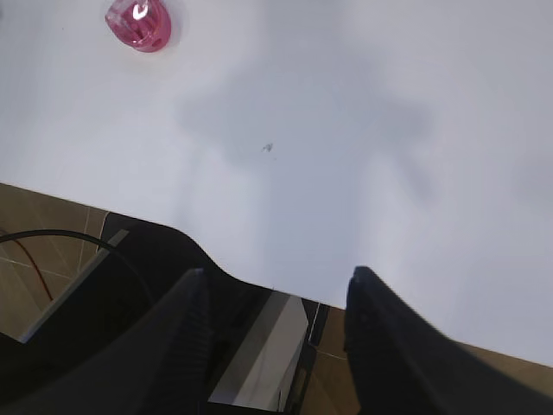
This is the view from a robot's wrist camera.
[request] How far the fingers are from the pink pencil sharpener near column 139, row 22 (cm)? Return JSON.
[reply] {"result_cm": 23.0}
